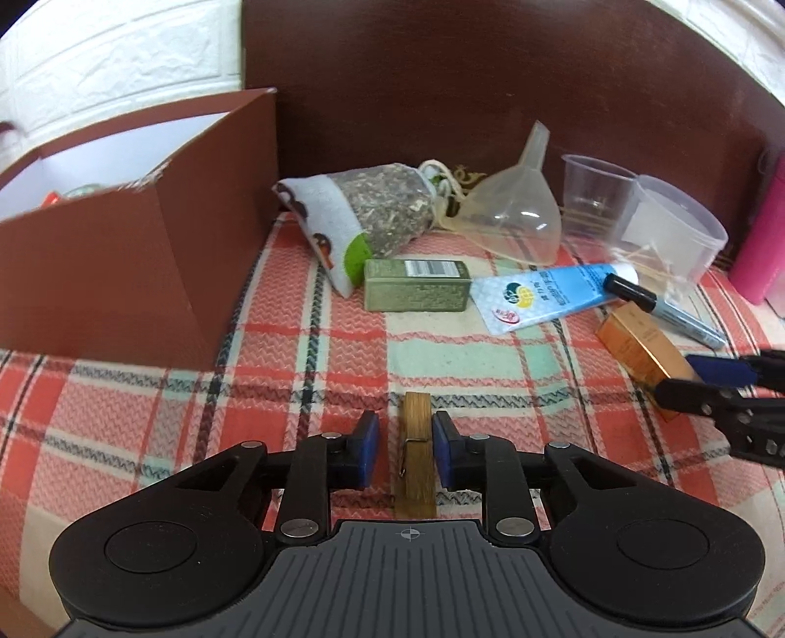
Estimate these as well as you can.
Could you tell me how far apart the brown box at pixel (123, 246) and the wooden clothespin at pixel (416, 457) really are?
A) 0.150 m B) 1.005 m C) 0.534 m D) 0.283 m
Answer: A
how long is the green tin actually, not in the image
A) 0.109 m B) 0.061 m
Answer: B
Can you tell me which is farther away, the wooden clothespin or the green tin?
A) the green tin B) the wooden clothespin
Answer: A
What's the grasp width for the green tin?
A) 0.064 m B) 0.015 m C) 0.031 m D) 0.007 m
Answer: C
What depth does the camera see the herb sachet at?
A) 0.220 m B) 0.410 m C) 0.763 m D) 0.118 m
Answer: A
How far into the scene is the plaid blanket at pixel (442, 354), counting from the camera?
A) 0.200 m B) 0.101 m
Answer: A
